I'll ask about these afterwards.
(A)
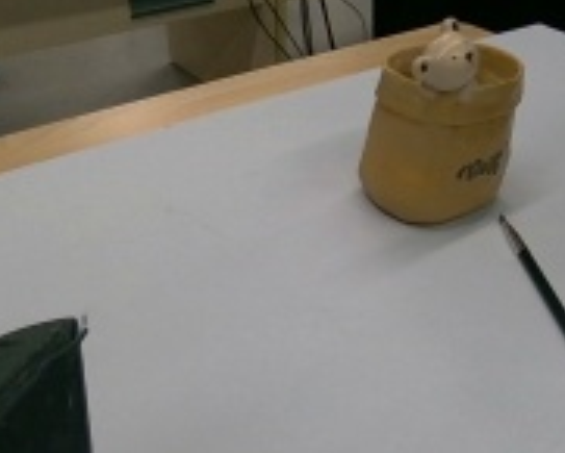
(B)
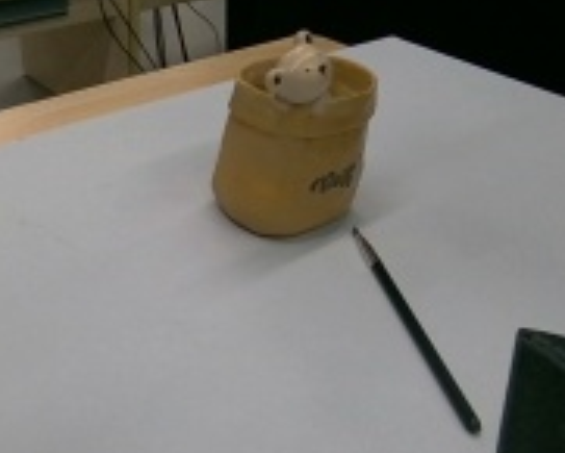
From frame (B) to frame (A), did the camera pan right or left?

Left.

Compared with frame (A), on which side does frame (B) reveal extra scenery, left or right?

Right.

